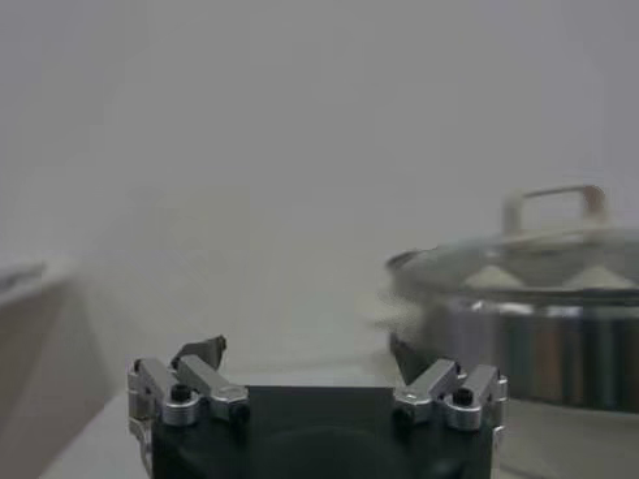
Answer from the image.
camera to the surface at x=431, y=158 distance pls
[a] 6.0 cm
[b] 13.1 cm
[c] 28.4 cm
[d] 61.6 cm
[d]

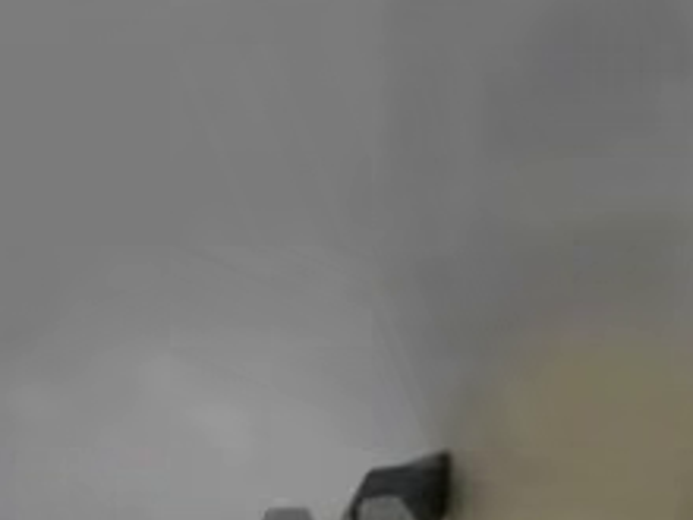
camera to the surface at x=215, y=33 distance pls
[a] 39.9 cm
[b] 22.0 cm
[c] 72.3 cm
[b]

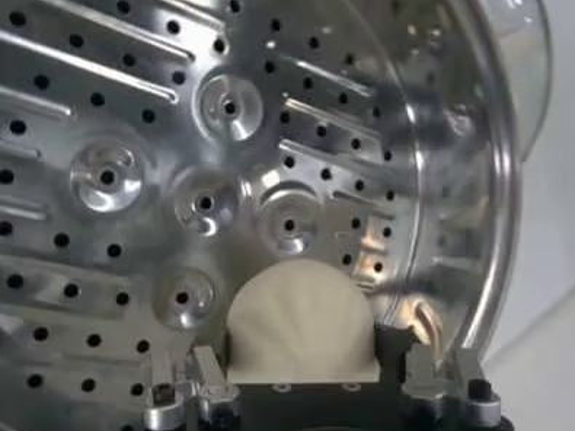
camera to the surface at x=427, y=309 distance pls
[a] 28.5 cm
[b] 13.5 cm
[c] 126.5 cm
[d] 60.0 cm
[a]

